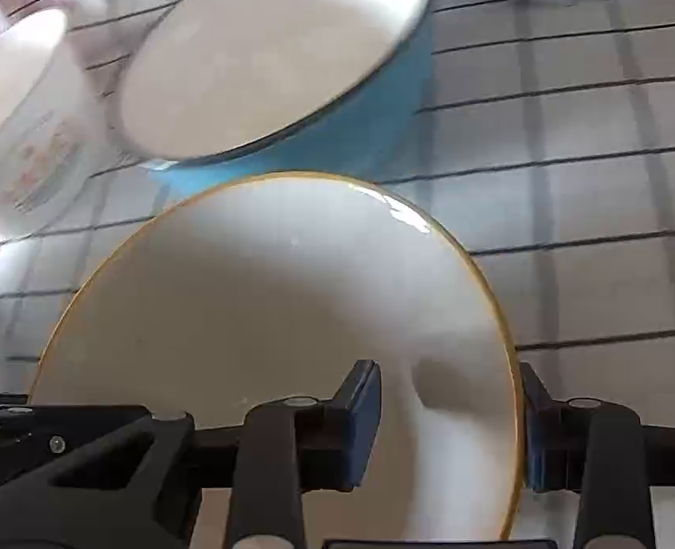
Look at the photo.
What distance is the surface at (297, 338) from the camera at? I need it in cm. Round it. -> The surface at (297, 338) sits about 17 centimeters away.
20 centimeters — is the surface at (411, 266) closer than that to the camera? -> Yes
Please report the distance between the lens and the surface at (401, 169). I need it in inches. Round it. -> The surface at (401, 169) sits about 10 inches away.
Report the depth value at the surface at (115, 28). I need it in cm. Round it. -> Estimated at 39 centimeters.
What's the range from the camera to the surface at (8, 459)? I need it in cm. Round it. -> Maybe 13 centimeters.
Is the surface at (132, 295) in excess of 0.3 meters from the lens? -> No
